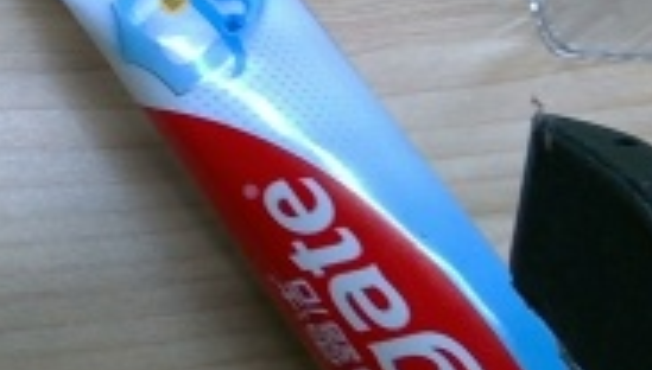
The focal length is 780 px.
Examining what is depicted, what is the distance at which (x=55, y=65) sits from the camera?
0.522 feet

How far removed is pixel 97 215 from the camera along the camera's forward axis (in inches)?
5.98

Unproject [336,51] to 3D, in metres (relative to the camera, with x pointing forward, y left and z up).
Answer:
(0.149, -0.002, 0.025)

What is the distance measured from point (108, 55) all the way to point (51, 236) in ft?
0.125

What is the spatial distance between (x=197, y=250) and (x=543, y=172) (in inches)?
3.09

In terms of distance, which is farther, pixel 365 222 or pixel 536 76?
pixel 536 76

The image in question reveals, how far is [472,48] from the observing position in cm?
19.4

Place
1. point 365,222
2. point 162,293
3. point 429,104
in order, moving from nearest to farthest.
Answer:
point 365,222 < point 162,293 < point 429,104

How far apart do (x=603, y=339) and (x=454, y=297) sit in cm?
4.2

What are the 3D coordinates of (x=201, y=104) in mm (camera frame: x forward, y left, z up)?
(133, 22, 14)

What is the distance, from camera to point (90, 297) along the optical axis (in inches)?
5.76

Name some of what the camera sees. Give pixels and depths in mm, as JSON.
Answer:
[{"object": "toothpaste tube", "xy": [308, 222], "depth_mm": 130}]

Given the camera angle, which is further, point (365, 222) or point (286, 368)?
point (286, 368)

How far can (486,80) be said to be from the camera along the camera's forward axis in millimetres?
192

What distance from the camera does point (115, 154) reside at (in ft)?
0.516

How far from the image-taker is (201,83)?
0.134 meters

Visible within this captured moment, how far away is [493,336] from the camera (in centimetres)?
13.0

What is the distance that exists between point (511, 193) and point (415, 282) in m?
0.062
